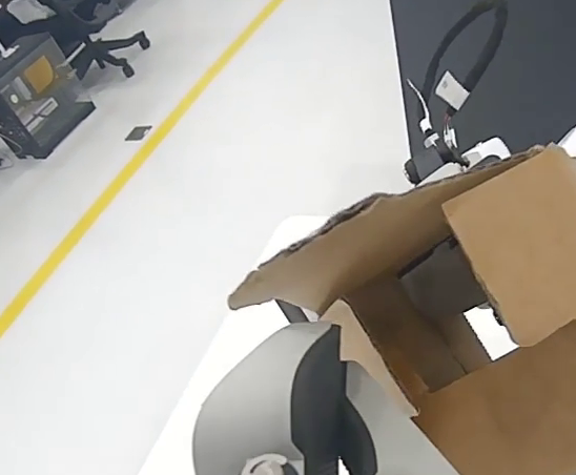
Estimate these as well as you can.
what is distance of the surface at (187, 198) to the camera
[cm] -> 222
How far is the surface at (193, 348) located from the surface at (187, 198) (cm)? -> 80
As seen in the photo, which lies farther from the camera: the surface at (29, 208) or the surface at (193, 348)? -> surface at (29, 208)
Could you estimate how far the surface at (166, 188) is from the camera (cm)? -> 233
